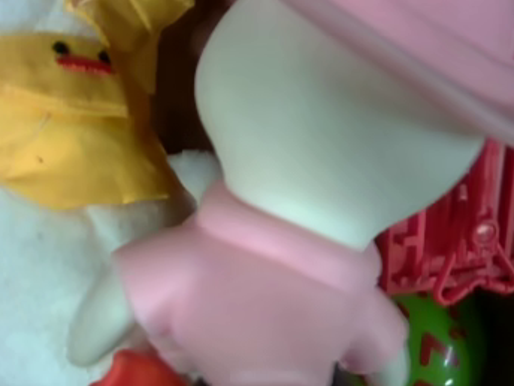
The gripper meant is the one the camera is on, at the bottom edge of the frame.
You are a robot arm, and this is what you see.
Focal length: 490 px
how much to move the arm left or right and up or down so it lines up with the pink-hatted doll near (226, 289)
Report lengths in mm. Just the number. Use signs: + is right and up. Answer: (-9, +20)
whats the distance to the green ball near (446, 337) from the gripper fingers
Report lengths in mm. Just the number. Answer: 71
